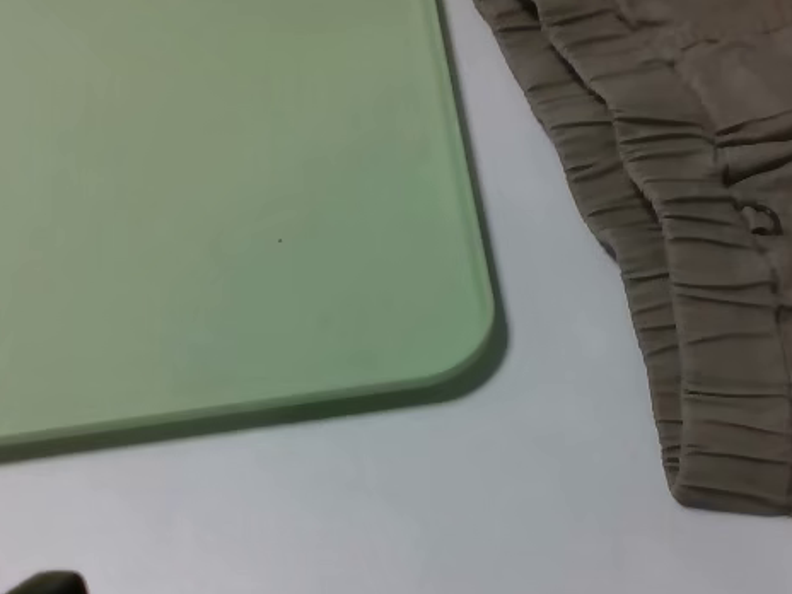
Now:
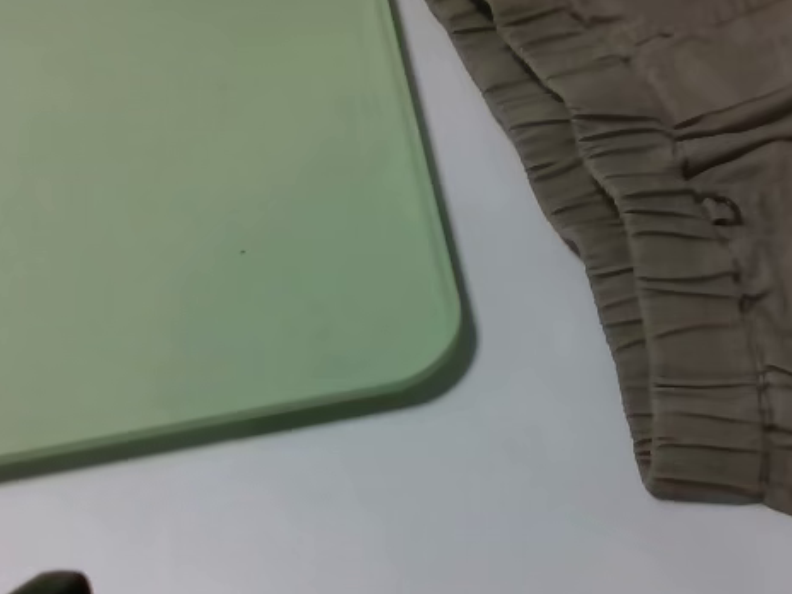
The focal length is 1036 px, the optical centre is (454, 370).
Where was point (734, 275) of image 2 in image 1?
[771, 285]
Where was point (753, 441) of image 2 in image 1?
[783, 452]
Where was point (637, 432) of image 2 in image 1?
[666, 438]
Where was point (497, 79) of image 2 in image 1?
[540, 78]
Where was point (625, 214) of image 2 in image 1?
[663, 219]
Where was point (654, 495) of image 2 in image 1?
[681, 503]
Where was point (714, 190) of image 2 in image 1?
[754, 198]
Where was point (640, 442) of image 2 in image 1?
[669, 449]
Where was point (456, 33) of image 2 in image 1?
[501, 31]
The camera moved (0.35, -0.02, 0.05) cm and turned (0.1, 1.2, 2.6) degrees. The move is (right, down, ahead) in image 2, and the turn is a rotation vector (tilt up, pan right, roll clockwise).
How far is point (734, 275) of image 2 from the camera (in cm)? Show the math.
In image 1: (771, 285)
Lens distortion: small
Corrected for the turn = (771, 285) rotated by (-0.1, -1.2, -2.6) degrees = (743, 274)
Parallax in x = 743 - 734 = 9 px, too small to triangulate
Estimated depth: about 38.8 cm
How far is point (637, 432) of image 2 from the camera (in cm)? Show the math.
In image 1: (666, 438)
Lens distortion: small
Corrected for the turn = (666, 438) rotated by (-0.1, -1.2, -2.6) degrees = (646, 430)
Parallax in x = 646 - 637 = 9 px, too small to triangulate
Estimated depth: about 37.6 cm
